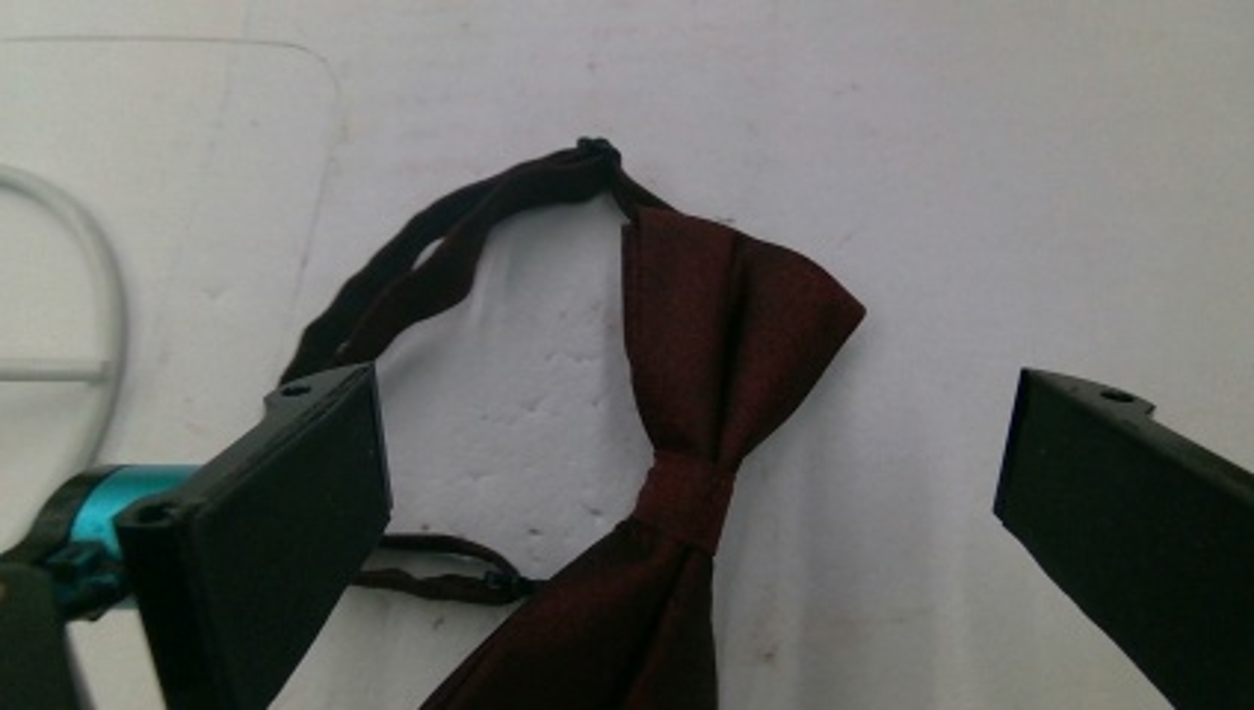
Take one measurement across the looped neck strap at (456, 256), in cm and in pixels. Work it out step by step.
Physical size ≈ 2.1 cm
Edges: (431, 206), (471, 285)
Size in the image = √((471 - 431)² + (285 - 206)²) = 89 px
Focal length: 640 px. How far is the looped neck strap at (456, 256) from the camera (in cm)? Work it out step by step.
Depth = focal length · physical size / size in the image = 640 · 2.1 / 89 = 15.1 cm
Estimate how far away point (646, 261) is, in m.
0.137
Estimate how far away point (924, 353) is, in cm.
14.9
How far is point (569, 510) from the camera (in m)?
0.146
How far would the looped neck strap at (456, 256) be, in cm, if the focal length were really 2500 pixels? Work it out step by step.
Depth = focal length · physical size / size in the image = 2500 · 2.1 / 89 = 59.0 cm
